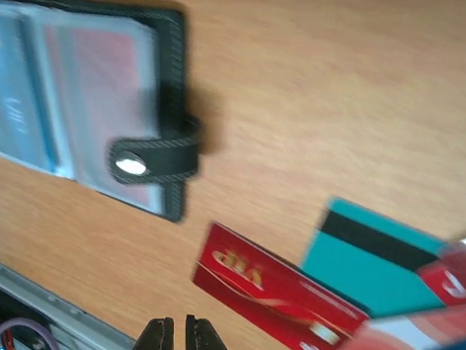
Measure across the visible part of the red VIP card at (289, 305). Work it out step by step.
Real size ~ 8.3 cm
Opposite edges: (203, 249), (344, 341)
Size in pixels = sqrt((344 - 203)**2 + (341 - 249)**2) = 168 px
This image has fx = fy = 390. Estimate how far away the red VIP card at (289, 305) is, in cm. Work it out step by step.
Distance = focal length * real size / size in pixels = 390 * 8.3 / 168 = 19.3 cm
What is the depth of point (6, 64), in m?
0.202
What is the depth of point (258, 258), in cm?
19.2
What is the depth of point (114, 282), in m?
0.284
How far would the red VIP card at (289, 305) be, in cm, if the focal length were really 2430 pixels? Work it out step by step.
Distance = focal length * real size / size in pixels = 2430 * 8.3 / 168 = 120.1 cm
